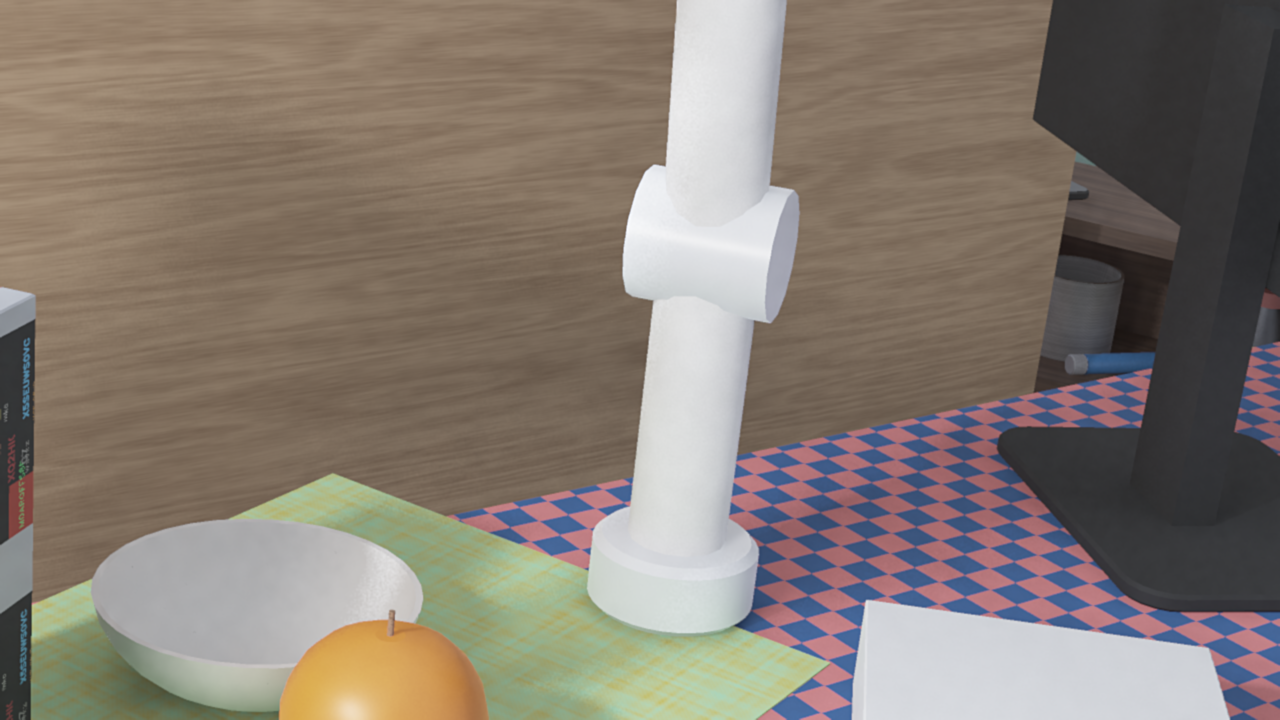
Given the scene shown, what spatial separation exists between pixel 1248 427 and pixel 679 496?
501 millimetres

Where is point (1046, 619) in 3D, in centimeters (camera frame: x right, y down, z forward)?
(19.9, 12.7, 110.1)

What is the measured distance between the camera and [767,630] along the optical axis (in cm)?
105.8

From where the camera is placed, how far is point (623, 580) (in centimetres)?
103.5

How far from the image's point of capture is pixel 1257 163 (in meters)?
1.132

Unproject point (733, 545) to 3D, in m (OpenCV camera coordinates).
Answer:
(0.044, 0.087, 1.058)

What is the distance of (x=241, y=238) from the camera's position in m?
1.404

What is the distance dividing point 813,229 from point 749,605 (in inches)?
27.17

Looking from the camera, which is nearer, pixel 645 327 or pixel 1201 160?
pixel 1201 160

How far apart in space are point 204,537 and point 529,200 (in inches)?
22.53

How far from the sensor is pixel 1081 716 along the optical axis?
92.0 cm

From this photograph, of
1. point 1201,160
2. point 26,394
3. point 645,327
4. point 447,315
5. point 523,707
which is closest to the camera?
point 26,394

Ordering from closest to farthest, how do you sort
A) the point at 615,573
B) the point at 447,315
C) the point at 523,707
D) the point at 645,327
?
1. the point at 523,707
2. the point at 615,573
3. the point at 447,315
4. the point at 645,327

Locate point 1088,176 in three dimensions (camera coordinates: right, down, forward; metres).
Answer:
(0.423, -0.173, 2.119)

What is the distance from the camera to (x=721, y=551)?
41.34 inches

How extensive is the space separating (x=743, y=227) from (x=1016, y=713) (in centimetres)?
23.8

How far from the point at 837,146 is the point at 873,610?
0.757 m

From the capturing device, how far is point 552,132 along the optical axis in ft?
5.004

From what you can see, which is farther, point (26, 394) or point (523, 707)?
point (523, 707)

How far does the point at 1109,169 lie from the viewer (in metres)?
1.345

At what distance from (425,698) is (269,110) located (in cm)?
63.2

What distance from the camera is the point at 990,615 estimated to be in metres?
1.098
